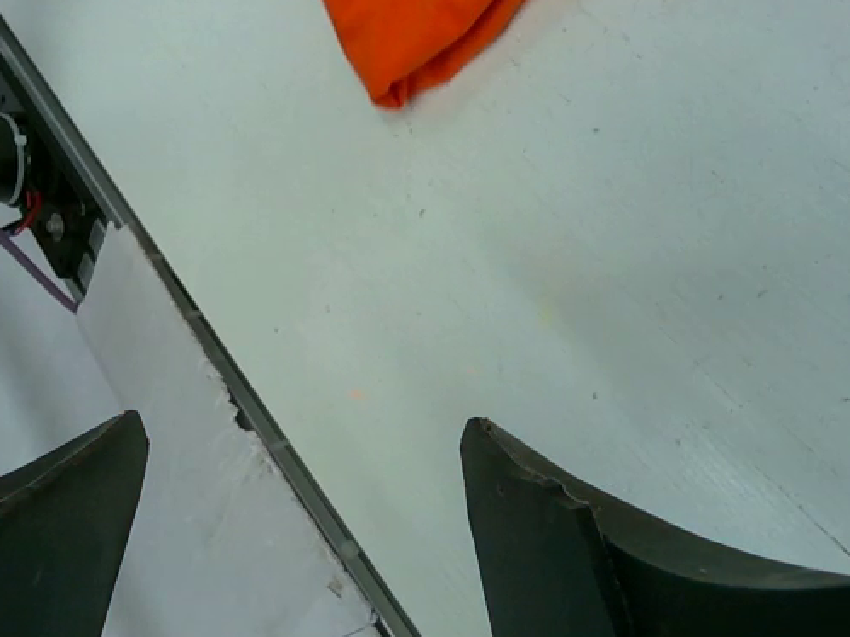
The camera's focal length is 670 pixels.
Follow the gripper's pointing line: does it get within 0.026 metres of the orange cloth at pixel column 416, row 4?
no
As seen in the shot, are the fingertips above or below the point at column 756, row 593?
above
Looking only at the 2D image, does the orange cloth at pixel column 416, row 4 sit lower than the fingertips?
no
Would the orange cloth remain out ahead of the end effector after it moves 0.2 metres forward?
no
